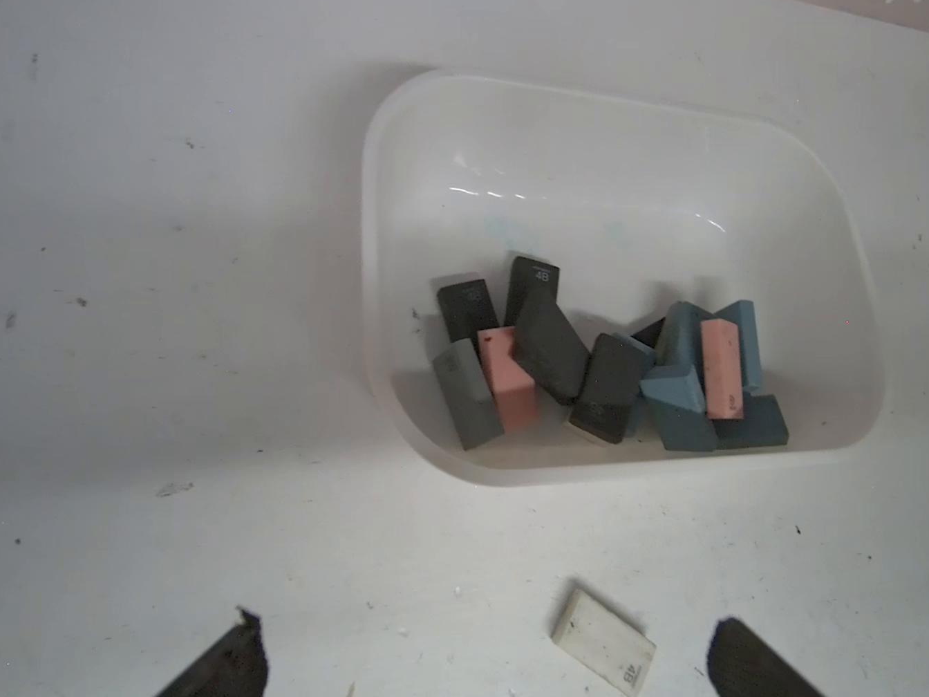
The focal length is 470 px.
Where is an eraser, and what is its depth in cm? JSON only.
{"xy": [604, 650], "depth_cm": 21.2}
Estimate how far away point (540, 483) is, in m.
0.16
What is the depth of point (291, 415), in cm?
21.0
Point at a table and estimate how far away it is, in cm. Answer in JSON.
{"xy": [108, 332], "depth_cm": 19.9}
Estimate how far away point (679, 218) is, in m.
0.29
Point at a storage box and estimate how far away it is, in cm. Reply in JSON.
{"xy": [540, 151], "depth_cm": 23.7}
